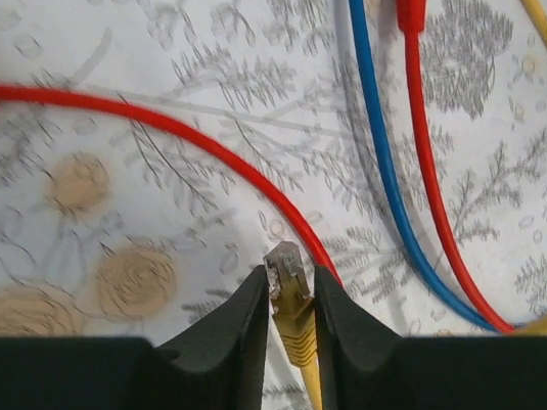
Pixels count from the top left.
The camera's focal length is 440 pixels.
Which is further into the scene, the point at (131, 157) or the point at (368, 191)? Answer in JSON.
=> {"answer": "point at (368, 191)"}
Which object has the greater depth, the point at (104, 148) or the point at (449, 316)? Answer in JSON.
=> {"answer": "point at (449, 316)"}
Please report the distance between the lens and the point at (89, 242). (Unit: cm) Answer in JSON.
=> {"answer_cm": 15.6}
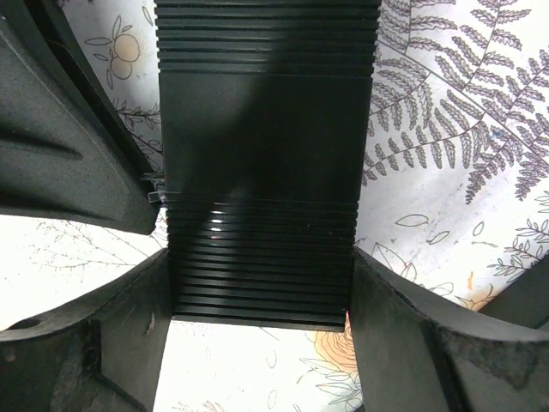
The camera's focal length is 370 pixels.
Which is further into the scene, the point at (270, 318) or the point at (17, 168)? Answer in JSON.
=> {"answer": "point at (270, 318)"}
Which object has the greater depth, the point at (324, 288) or the point at (477, 231)? Answer in JSON.
=> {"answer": "point at (477, 231)"}
Please report the distance between the lens and the point at (319, 305). (Unit: cm) Answer in JSON.
=> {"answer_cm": 13.1}
